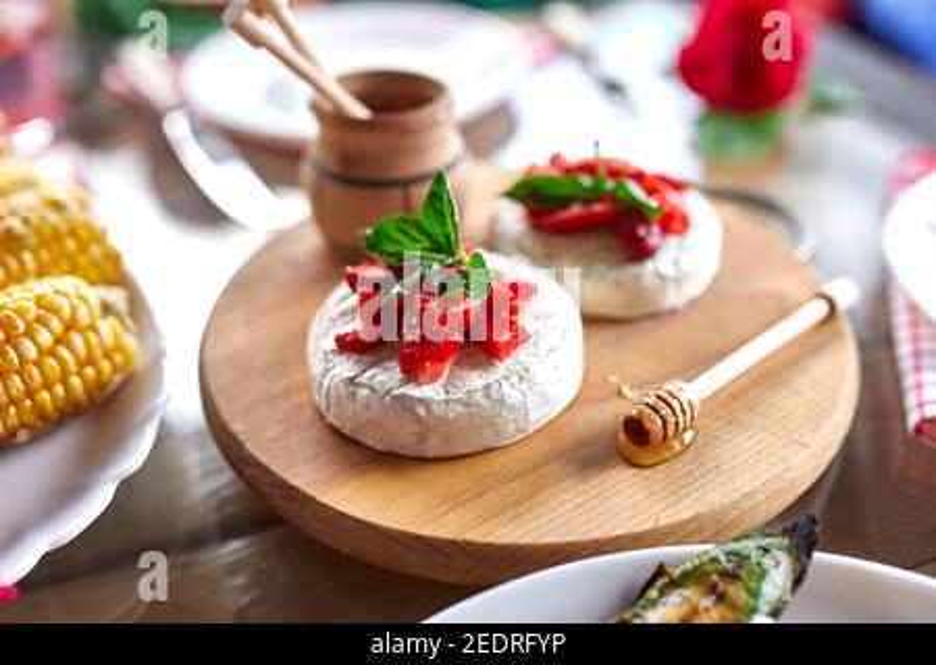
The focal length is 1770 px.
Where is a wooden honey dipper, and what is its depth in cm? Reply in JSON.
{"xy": [685, 397], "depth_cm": 76.5}
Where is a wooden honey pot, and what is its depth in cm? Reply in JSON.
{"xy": [381, 154], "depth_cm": 86.0}
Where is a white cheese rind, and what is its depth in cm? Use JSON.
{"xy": [466, 387], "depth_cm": 75.7}
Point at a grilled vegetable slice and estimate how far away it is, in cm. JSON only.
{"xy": [731, 580], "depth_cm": 67.2}
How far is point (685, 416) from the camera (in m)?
0.762
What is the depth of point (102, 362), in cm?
81.2
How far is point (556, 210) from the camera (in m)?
0.865
